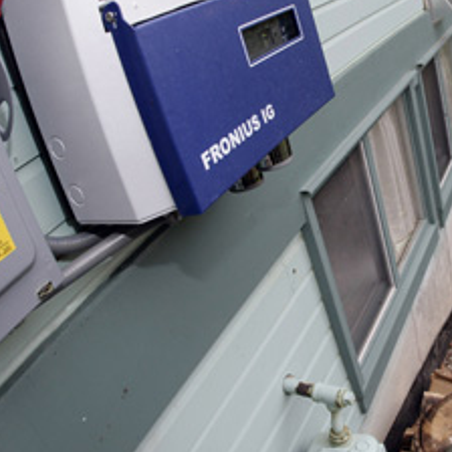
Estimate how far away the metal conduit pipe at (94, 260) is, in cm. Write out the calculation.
Edges: (42, 299), (156, 225)
True size ≈ 31.0 cm
Size in pixels = √((156 - 42)² + (299 - 225)²) = 136 px
Focal length ≈ 650 px
Depth = focal length × true size / size in pixels = 650 × 31.0 / 136 = 148.2 cm
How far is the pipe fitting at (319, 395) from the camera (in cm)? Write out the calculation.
Edges: (287, 375), (347, 441)
True size ≈ 32.9 cm
Size in pixels = √((347 - 287)² + (441 - 375)²) = 89 px
Depth = focal length × true size / size in pixels = 650 × 32.9 / 89 = 240.3 cm
